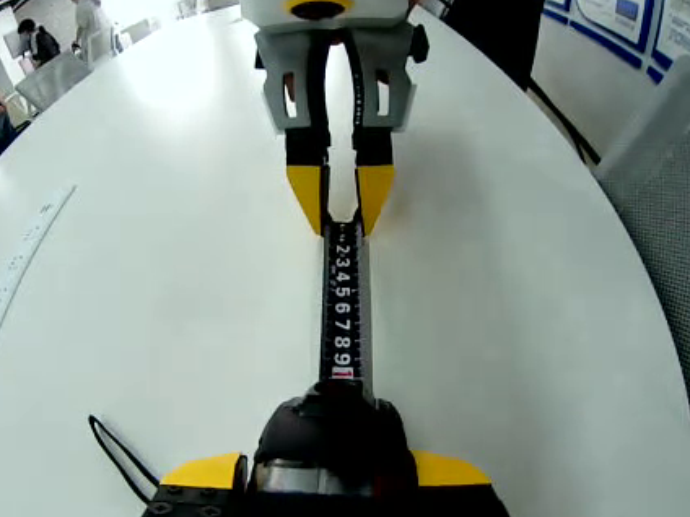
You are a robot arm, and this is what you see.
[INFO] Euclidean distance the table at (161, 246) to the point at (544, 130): 0.402 m.
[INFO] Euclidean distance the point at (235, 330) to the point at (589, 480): 0.222 m.
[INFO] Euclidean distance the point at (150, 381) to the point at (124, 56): 1.269 m.
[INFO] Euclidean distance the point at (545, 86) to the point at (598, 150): 0.543 m.
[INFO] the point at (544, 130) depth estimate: 0.327 m.
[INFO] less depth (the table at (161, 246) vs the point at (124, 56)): The table at (161, 246).
